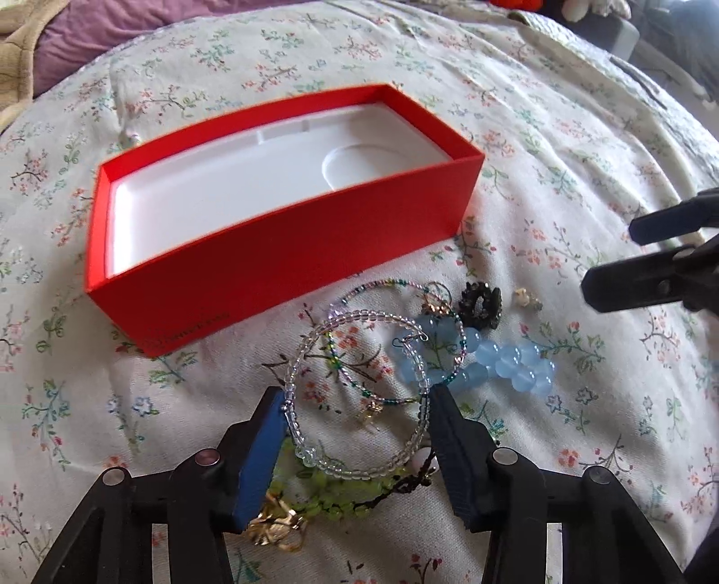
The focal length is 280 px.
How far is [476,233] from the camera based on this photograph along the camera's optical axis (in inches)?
7.09

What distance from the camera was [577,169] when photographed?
23.2cm

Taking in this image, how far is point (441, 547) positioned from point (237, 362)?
0.12m

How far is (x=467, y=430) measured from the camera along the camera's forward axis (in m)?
0.09

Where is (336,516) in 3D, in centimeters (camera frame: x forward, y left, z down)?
(11.0, 0.9, 8.5)

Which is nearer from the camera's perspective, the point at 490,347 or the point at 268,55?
the point at 490,347

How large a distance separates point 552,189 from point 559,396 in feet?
0.53

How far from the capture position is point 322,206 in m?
0.12

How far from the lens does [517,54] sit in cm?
33.8

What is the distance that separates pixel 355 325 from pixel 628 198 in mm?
279

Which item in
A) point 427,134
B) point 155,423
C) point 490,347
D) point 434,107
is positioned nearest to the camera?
point 155,423

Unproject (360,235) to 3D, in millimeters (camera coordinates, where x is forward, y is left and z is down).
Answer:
(141, 0, -29)

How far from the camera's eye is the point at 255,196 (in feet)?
0.47

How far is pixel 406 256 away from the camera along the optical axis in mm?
173

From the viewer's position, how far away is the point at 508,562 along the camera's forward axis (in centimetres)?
4.2

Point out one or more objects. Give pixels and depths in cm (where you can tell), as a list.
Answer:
- black ring (478, 306)
- open red box (252, 269): 12.4 cm
- thin multicolour bead bracelet (391, 287)
- clear bead coil bracelet (354, 395)
- pale blue bead bracelet (503, 364)

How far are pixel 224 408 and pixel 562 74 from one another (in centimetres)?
54.5

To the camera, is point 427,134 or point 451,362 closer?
point 451,362
